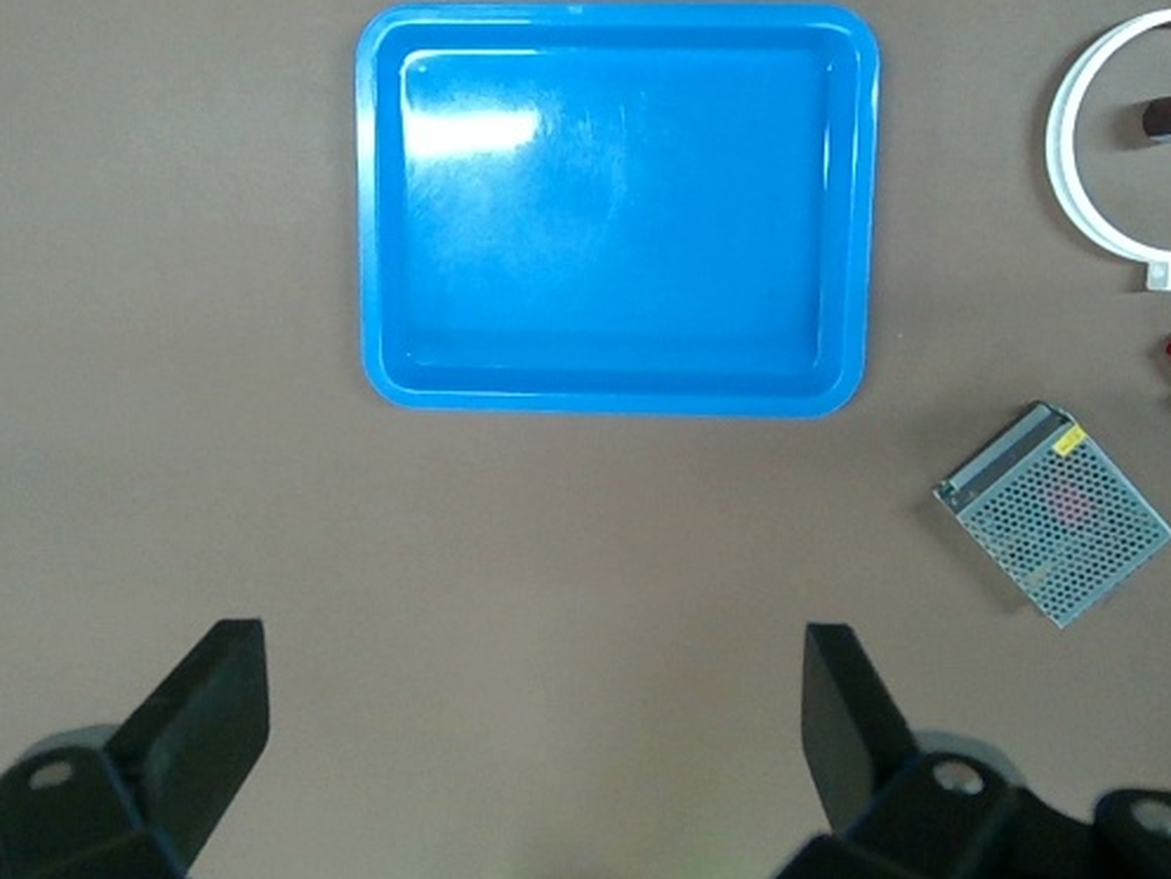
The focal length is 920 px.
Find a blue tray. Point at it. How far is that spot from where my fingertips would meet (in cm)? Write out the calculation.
Where the fingertips would meet: at (534, 673), depth ≈ 16.4 cm
Blue tray: at (378, 203), depth ≈ 60.1 cm
Forward = object depth - fingertip depth = 60.1 - 16.4 = 43.7 cm
Right of the fingertips ≈ -13.0 cm
Down from the fingertips ≈ -14.4 cm
Total distance = sqrt(forward^2 + right^2 + down^2) = sqrt(43.7^2 + (-13.0)^2 + (-14.4)^2) = 47.8 cm
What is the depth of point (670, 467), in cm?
64.4
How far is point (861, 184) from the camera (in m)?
0.581
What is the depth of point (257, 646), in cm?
14.9
